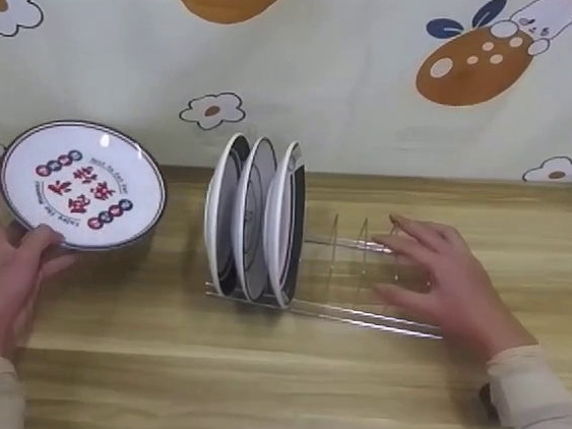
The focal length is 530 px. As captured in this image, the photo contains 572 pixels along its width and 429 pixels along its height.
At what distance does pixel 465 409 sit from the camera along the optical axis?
2.094 feet

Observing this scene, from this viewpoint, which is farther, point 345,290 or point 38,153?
point 345,290

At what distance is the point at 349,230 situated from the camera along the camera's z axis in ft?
2.550

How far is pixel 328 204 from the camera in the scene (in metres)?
0.810

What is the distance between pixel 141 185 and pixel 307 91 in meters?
0.244

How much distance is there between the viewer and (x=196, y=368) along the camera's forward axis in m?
0.639

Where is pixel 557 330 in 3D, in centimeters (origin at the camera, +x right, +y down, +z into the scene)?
(33.4, 14.1, 70.8)

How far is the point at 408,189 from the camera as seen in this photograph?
2.766ft

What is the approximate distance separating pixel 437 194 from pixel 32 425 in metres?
0.630

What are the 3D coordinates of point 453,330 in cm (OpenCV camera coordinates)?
(17.7, 12.2, 59.9)

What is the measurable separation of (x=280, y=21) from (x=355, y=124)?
225mm

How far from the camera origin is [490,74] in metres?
0.652

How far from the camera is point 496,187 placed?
2.794ft

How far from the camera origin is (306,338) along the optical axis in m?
0.677

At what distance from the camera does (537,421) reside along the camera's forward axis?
1.763ft

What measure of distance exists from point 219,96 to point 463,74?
299 millimetres

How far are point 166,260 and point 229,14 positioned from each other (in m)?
0.351

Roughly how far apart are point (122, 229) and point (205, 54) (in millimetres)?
225

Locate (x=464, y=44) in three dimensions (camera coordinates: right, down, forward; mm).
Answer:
(202, -193, 610)
